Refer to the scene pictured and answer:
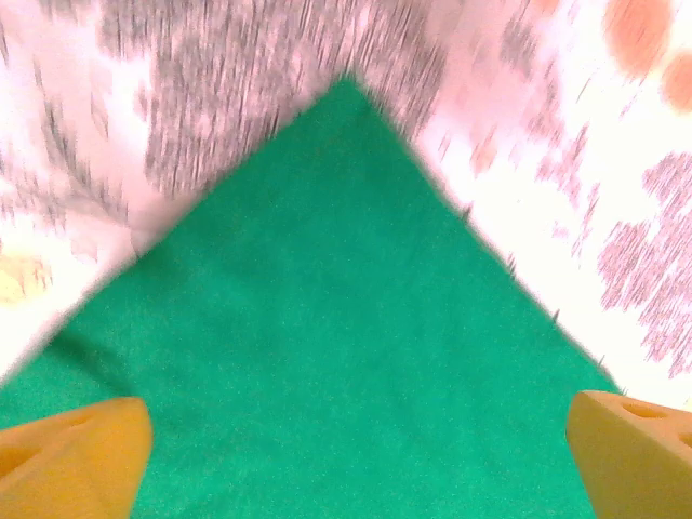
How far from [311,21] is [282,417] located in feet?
0.444

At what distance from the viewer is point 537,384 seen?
0.645 feet

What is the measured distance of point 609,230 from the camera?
0.196 m

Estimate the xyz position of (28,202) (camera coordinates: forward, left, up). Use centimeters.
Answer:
(11.5, 8.9, 1.6)

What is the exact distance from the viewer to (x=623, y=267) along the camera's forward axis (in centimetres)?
20.4

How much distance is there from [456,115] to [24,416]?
172 mm

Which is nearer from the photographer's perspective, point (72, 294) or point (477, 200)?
point (72, 294)

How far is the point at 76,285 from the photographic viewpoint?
123 millimetres

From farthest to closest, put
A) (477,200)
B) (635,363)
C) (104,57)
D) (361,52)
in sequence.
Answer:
(635,363) > (477,200) > (361,52) > (104,57)

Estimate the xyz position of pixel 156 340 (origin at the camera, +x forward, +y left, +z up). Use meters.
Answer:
(0.133, 0.061, -0.025)

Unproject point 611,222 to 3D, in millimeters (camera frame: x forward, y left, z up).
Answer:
(195, -122, 18)

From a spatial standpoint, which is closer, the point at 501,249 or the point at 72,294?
the point at 72,294

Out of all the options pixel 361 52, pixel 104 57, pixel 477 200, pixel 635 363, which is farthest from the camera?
pixel 635 363

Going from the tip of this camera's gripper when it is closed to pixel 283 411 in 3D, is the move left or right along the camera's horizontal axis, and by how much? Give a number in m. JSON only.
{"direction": "left", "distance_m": 0.026}

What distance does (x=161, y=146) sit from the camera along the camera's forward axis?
0.406ft

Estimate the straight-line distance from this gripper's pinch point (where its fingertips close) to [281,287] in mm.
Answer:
62

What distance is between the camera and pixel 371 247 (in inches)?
6.02

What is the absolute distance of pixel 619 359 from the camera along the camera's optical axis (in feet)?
0.710

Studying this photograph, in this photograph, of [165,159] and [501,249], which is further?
[501,249]

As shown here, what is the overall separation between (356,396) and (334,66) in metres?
0.119

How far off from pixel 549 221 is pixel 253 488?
6.35 inches

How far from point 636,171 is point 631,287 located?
5.7 cm

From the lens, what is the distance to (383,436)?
171mm

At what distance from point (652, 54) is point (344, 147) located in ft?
0.496

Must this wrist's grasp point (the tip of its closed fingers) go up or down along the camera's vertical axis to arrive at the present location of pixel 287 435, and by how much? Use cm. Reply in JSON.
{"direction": "down", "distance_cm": 3.1}

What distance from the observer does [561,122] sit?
0.570 ft

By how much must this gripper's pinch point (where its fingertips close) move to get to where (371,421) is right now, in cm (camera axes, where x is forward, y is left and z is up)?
(7.4, -0.7, -3.0)
